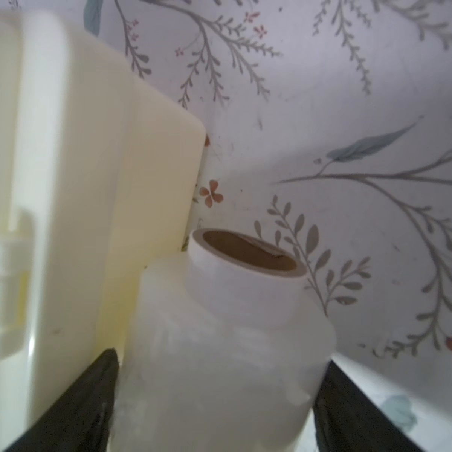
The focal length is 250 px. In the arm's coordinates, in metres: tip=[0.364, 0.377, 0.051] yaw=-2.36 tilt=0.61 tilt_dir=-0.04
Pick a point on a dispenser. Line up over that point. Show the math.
Dispenser: at (73, 176)
Where the gripper would land: (214, 366)
Gap right in the picture ≈ -0.019 m
Gap up in the picture ≈ 0.061 m
Picture right, in the arm's axes = (cos(yaw), sin(yaw)) = (cos(-2.36), sin(-2.36)) = (-0.710, -0.704)
Picture up, in the arm's axes = (-sin(yaw), cos(yaw)) = (0.704, -0.710)
Move = gap right · picture right + gap up · picture up = -0.019 · (-0.710, -0.704) + 0.061 · (0.704, -0.710) = (0.056, -0.030) m
Target = tip + move = (0.364, 0.377) + (0.056, -0.030) = (0.420, 0.347) m
Length of the move = √(0.056² + (-0.030)²) = 0.064 m
Lined up to begin with (within 0.02 m)? 0.064 ≥ 0.02, so no
